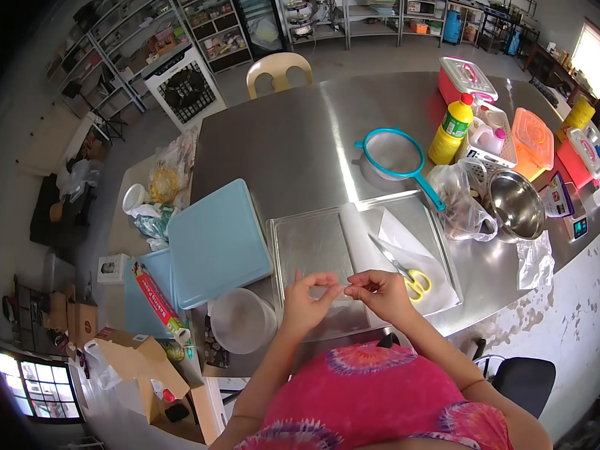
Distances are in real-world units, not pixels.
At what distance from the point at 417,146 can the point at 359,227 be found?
0.986 feet

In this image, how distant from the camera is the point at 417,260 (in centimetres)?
50.5

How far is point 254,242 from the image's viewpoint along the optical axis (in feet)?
1.815

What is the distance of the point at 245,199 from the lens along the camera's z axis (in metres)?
0.603

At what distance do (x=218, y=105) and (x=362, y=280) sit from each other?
169.6cm

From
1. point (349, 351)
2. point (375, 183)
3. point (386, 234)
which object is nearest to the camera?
point (349, 351)

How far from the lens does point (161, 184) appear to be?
2.531 feet

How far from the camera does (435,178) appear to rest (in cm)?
52.8

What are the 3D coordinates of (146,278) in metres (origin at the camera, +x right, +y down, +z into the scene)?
(-0.506, 0.172, 0.616)

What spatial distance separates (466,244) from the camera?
523 mm

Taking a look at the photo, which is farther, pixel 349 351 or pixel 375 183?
pixel 375 183

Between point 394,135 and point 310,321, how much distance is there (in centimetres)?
55.4

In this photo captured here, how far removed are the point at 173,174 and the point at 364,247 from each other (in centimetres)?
72.8

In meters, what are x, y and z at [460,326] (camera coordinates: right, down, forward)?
(0.388, 0.254, 0.423)

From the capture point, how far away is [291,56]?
1032mm

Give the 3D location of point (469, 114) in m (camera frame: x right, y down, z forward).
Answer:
(0.412, -0.279, 0.404)

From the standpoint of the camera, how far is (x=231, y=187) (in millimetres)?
628

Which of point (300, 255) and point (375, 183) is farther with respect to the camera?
point (375, 183)

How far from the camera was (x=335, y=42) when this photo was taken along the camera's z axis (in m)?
2.108

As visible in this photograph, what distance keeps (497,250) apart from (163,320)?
1.017 m

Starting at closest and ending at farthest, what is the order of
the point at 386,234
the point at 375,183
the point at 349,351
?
1. the point at 349,351
2. the point at 386,234
3. the point at 375,183

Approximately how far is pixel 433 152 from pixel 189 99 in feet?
5.449

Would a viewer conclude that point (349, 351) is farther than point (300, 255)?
No
